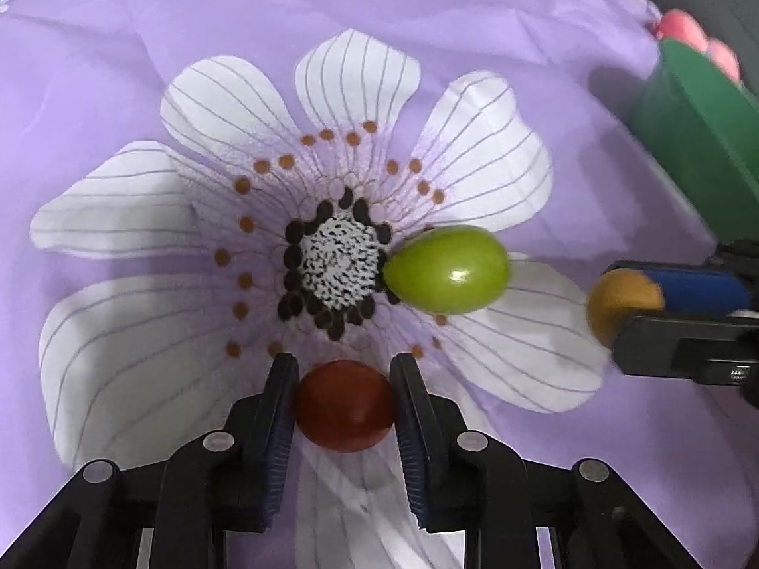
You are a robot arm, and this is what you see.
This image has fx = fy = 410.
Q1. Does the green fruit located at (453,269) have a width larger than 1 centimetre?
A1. yes

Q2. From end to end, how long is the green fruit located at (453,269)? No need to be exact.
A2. 5 centimetres

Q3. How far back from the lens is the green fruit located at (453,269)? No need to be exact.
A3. 14 centimetres

